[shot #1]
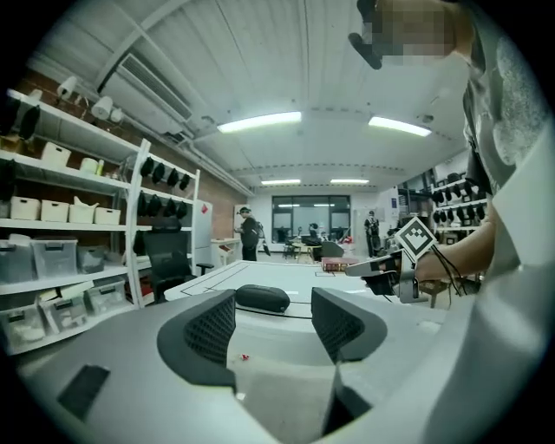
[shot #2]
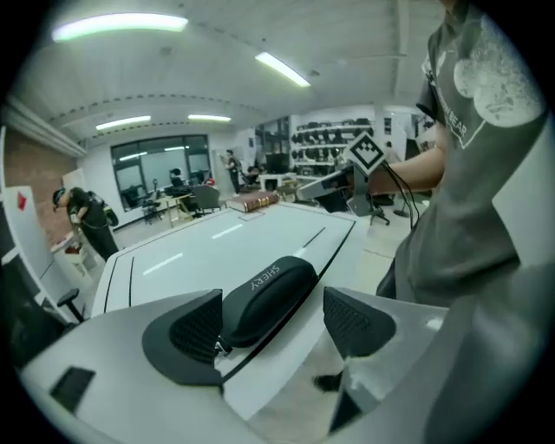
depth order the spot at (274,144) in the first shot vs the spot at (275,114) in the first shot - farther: The spot at (274,144) in the first shot
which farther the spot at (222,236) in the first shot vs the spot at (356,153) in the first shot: The spot at (222,236) in the first shot
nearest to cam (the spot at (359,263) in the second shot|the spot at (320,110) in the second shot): The spot at (359,263) in the second shot
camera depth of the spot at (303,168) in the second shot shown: 319 centimetres
